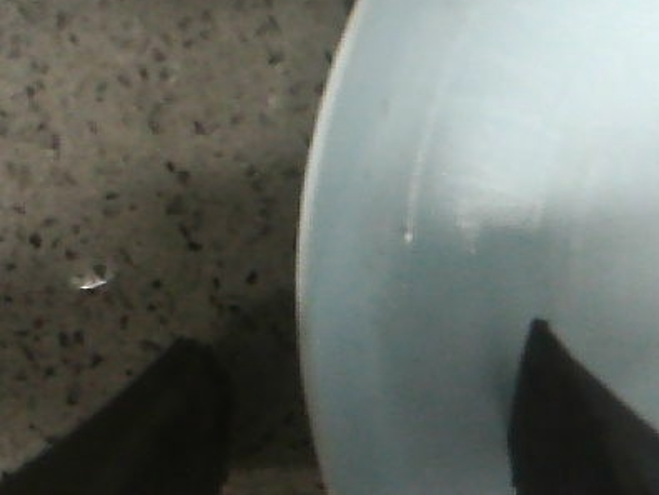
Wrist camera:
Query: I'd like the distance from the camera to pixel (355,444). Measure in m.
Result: 0.125 m
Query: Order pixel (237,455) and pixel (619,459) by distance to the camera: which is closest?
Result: pixel (619,459)
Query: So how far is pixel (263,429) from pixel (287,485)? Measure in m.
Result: 0.010 m
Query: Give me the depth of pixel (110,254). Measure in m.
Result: 0.124 m
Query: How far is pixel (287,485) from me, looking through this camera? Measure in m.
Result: 0.130 m
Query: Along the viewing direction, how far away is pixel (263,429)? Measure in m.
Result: 0.128 m
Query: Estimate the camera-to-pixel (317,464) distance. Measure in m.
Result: 0.129 m
